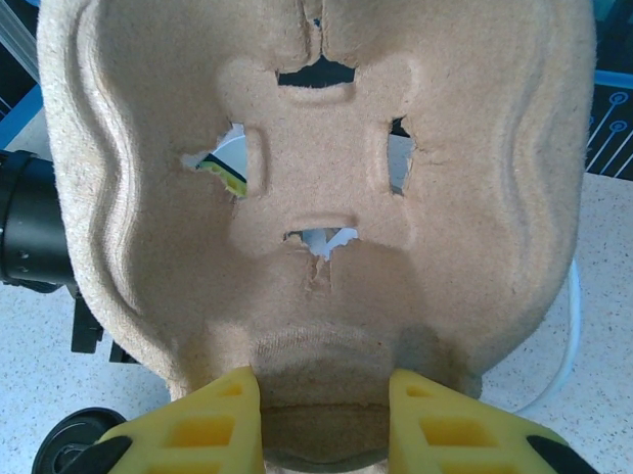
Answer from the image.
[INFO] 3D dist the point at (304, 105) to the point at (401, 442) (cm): 9.0
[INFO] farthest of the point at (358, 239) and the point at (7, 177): point at (7, 177)
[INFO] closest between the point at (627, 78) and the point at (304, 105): point at (304, 105)
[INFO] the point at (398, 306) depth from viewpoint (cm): 9.8
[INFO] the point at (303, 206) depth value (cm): 12.1
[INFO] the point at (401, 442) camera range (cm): 6.2
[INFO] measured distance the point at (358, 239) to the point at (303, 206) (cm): 1.9
